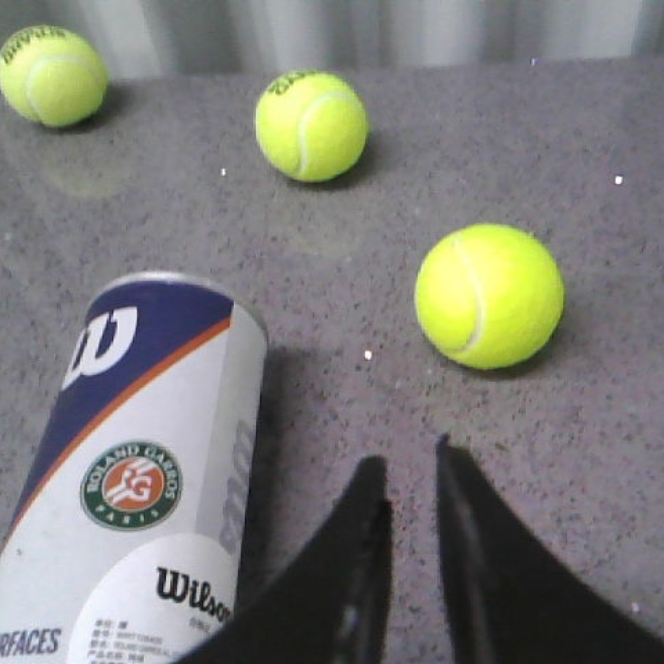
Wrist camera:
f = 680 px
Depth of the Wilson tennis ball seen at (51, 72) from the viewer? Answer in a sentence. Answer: Seen from the camera, the Wilson tennis ball seen at (51, 72) lies at a depth of 0.45 m.
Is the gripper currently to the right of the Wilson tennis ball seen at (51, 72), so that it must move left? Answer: Yes
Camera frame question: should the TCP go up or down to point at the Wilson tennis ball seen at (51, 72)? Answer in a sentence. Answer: For the fingers to point right at the Wilson tennis ball seen at (51, 72), the wrist-cam view says move up.
